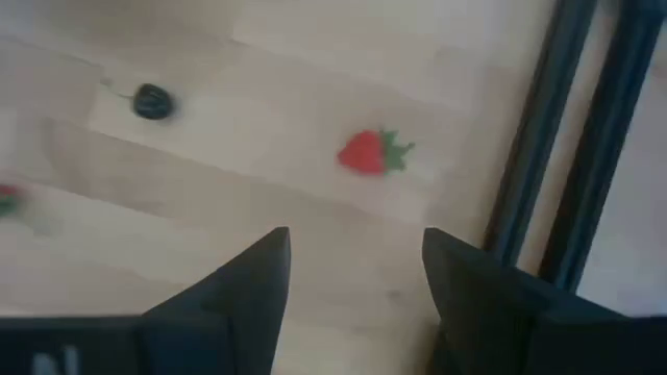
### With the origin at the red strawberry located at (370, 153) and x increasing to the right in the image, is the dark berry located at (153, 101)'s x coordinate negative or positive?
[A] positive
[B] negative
B

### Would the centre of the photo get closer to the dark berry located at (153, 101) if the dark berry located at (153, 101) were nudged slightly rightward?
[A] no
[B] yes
B

